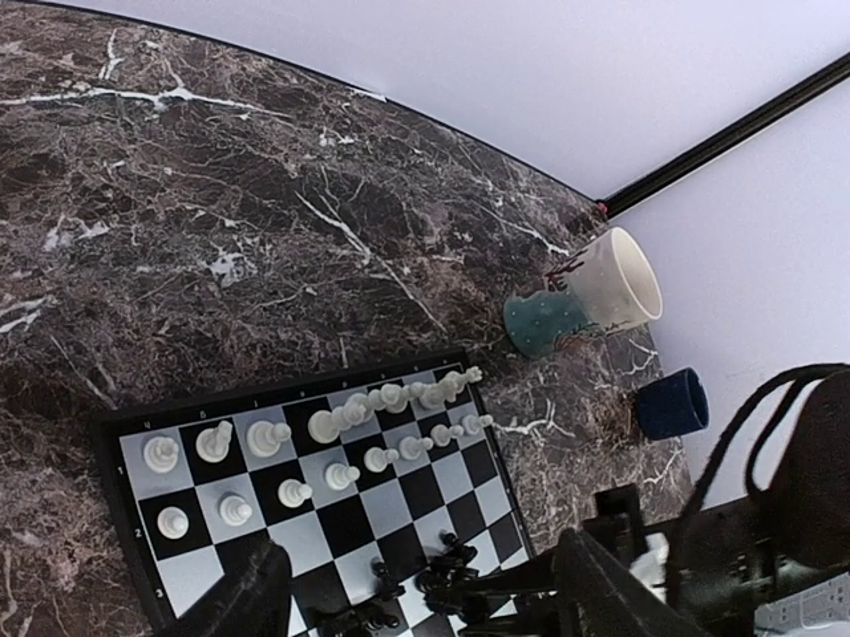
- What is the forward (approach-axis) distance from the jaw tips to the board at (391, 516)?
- ~13.4 cm.
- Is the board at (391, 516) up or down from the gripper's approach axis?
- Down.
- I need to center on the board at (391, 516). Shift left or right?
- Left.
